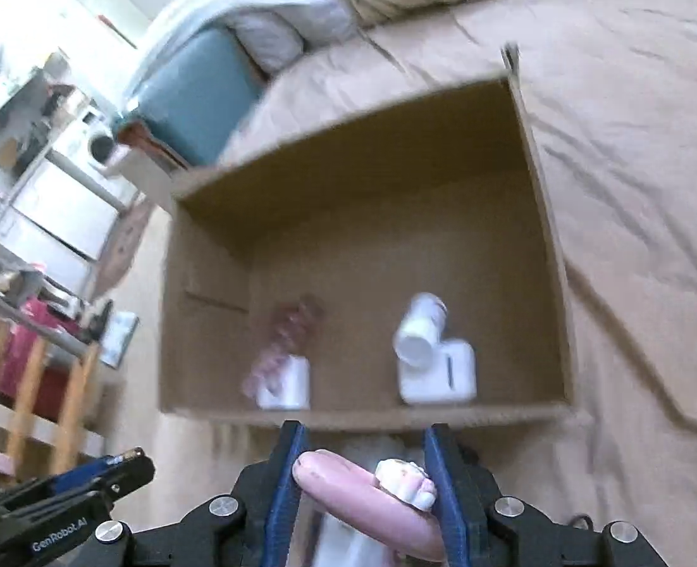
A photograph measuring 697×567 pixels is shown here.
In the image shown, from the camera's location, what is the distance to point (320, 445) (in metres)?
0.281

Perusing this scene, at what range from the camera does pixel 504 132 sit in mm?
234

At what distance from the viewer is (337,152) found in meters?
0.267

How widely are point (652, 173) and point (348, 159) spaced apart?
0.880ft

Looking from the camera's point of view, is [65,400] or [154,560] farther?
[65,400]

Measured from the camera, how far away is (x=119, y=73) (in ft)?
8.514

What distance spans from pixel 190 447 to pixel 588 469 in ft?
1.164

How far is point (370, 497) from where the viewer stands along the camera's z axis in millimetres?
85

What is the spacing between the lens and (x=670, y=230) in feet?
0.749

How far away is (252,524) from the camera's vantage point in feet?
0.226

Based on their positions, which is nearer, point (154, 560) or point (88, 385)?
point (154, 560)

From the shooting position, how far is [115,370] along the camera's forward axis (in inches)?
58.24

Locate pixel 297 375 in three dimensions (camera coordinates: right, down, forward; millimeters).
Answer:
(-41, 73, 304)

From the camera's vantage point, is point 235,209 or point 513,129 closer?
point 513,129

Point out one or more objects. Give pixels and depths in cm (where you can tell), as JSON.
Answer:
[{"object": "pink oblong toy", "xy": [363, 500], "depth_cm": 8.4}, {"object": "white bottle", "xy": [422, 328], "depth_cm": 23.8}, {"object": "open cardboard box", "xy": [545, 250]}, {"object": "white earbud case", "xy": [449, 374], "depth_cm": 24.5}]

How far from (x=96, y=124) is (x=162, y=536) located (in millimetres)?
3348

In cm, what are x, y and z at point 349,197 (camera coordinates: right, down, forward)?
(0.0, -7.4, 32.9)

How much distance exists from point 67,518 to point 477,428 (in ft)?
0.808
